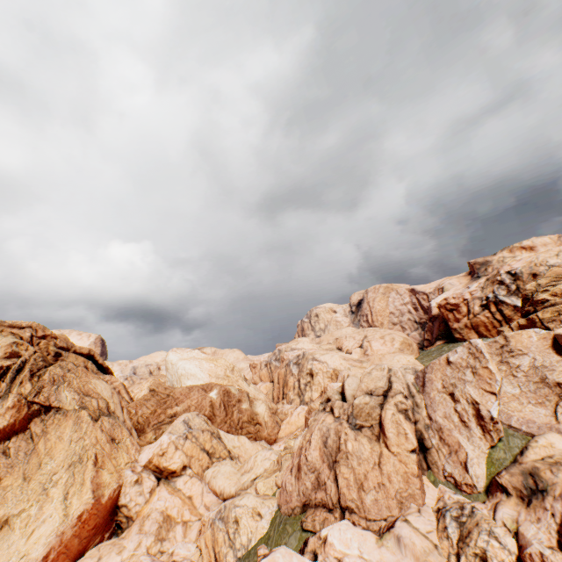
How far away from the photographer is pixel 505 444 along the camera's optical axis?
16375 mm

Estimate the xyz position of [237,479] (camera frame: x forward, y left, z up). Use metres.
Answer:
(31.86, 4.93, -22.55)

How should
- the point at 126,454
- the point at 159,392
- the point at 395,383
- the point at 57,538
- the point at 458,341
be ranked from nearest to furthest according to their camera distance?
the point at 395,383 → the point at 57,538 → the point at 126,454 → the point at 159,392 → the point at 458,341

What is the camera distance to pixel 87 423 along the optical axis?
1284 inches

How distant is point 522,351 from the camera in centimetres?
1873

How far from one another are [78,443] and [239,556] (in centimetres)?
2139

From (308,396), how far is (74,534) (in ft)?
155

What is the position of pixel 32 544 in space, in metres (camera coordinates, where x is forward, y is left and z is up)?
(23.23, 20.51, -21.82)

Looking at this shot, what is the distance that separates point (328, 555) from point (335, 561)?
23.4 inches

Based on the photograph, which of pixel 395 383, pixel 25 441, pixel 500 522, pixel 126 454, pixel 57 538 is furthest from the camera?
pixel 126 454

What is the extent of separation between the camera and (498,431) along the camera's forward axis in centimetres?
1648

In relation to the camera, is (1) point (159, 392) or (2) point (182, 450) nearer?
(2) point (182, 450)

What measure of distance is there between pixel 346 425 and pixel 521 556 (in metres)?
11.0

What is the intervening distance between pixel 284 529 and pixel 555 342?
883 inches

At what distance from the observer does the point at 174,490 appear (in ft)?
105

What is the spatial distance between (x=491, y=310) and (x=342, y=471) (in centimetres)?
6085

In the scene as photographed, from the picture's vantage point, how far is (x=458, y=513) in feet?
47.1

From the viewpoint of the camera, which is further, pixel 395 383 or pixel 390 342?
pixel 390 342

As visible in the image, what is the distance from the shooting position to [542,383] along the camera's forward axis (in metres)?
17.0

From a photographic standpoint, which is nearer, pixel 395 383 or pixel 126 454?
pixel 395 383

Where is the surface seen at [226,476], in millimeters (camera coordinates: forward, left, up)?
(32438, 6234, -22554)

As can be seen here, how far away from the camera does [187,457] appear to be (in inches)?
1373

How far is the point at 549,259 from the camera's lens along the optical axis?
57.2 m
